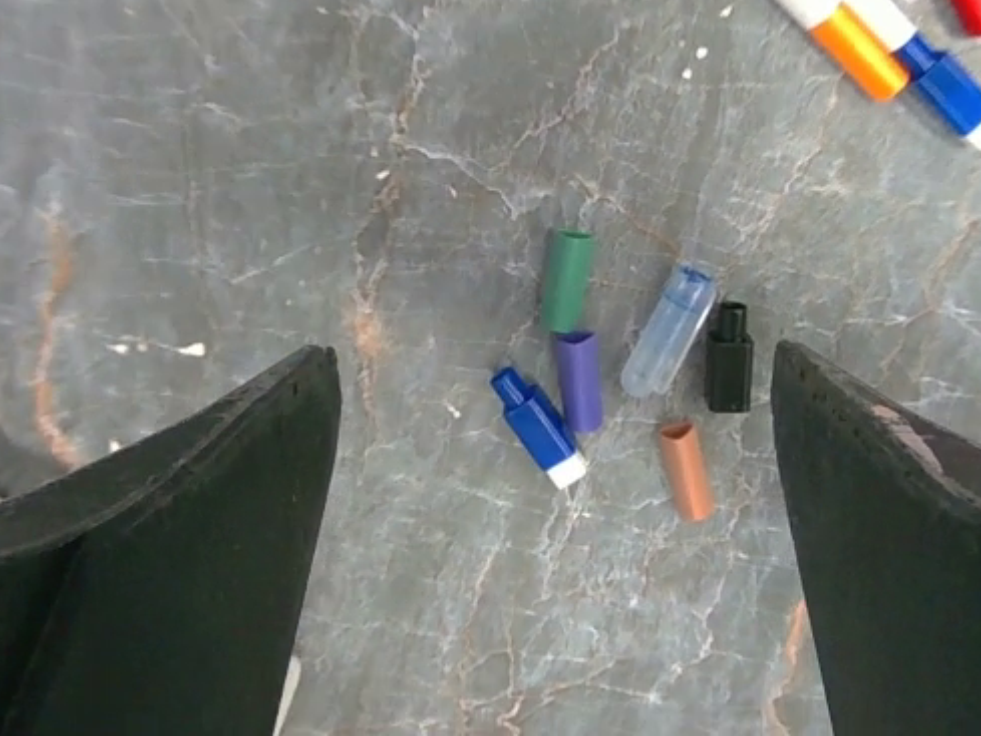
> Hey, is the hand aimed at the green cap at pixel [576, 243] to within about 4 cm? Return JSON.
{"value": false}
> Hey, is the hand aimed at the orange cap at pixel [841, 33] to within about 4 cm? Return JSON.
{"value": false}
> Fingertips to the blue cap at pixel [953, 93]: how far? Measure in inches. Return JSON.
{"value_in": 6.4}
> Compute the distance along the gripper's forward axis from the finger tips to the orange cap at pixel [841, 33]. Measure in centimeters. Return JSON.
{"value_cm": 12.3}
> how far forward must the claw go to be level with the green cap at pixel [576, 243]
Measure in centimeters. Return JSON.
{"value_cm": 8.8}
